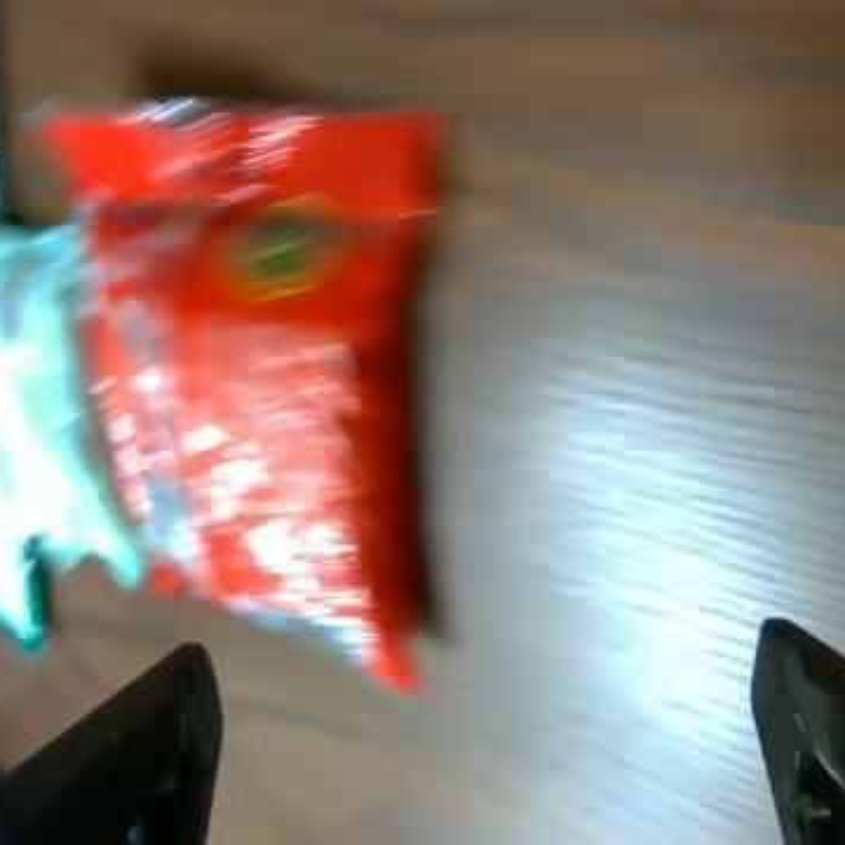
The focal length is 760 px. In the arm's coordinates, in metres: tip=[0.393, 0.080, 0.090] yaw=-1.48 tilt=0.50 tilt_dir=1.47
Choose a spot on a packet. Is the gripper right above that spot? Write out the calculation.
Packet: at (22, 503)
Where the gripper would land: (672, 441)
Error right in the picture ≈ -0.245 m
Error up in the picture ≈ -0.067 m
Picture right, in the arm's axes = (cos(yaw), sin(yaw)) = (cos(-1.48), sin(-1.48)) = (0.091, -0.996)
Picture up, in the arm's axes = (-sin(yaw), cos(yaw)) = (0.996, 0.091)
Move = error right * picture right + error up * picture up = -0.245 * (0.091, -0.996) + (-0.067) * (0.996, 0.091) = (-0.089, 0.238) m
Goal = tip + move = (0.393, 0.080) + (-0.089, 0.238) = (0.304, 0.318) m
Distance to move = sqrt((-0.089)^2 + 0.238^2) = 0.254 m
Lined up (within 0.02 m)? 0.254 >= 0.02, so no
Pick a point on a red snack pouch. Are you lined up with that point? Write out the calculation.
Red snack pouch: at (257, 207)
Where the gripper would land: (672, 441)
Error right in the picture ≈ -0.108 m
Error up in the picture ≈ 0.050 m
Picture right, in the arm's axes = (cos(yaw), sin(yaw)) = (cos(-1.48), sin(-1.48)) = (0.091, -0.996)
Picture up, in the arm's axes = (-sin(yaw), cos(yaw)) = (0.996, 0.091)
Move = error right * picture right + error up * picture up = -0.108 * (0.091, -0.996) + 0.050 * (0.996, 0.091) = (0.040, 0.112) m
Goal = tip + move = (0.393, 0.080) + (0.040, 0.112) = (0.433, 0.192) m
Distance to move = sqrt(0.040^2 + 0.112^2) = 0.119 m
Lined up (within 0.02 m)? 0.119 >= 0.02, so no
